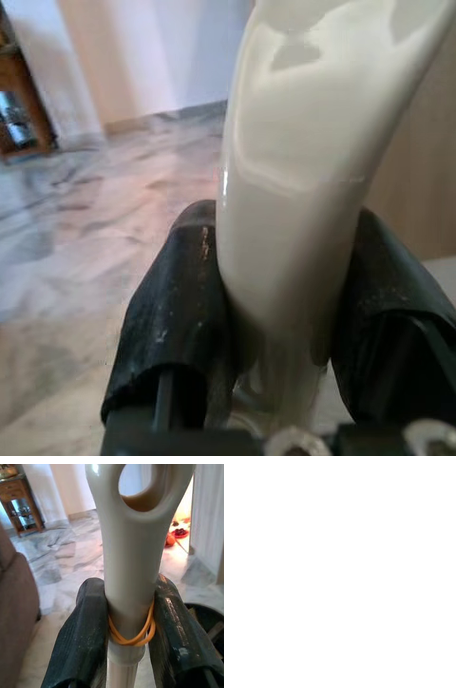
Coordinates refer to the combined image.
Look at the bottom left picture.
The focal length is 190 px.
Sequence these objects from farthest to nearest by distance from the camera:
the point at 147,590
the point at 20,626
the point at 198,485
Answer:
the point at 198,485
the point at 20,626
the point at 147,590

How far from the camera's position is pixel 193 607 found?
0.734 m

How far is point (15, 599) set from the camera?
88.6cm

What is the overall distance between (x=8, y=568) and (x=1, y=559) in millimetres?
50

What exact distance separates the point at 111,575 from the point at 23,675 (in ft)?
3.585

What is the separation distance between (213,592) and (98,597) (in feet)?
4.132

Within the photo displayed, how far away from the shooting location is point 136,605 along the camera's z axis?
0.235 feet

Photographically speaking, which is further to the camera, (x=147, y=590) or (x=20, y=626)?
(x=20, y=626)

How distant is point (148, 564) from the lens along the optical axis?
64 mm

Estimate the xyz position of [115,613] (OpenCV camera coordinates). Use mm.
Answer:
(1, 15, 76)

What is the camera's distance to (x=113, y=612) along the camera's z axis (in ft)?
0.249

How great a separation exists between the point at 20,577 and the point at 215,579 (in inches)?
45.05

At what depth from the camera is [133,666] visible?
110 millimetres

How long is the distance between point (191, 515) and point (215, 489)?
33.5 centimetres

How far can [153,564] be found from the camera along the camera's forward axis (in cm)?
6.6

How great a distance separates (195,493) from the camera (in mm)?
1258

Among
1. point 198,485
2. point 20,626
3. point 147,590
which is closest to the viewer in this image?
point 147,590

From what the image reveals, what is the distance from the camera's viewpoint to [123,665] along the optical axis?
0.103 meters

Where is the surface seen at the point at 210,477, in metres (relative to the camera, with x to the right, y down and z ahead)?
(0.547, -0.545, 1.053)

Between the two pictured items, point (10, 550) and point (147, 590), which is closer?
point (147, 590)

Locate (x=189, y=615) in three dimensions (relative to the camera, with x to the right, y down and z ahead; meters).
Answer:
(0.029, 0.015, 0.071)
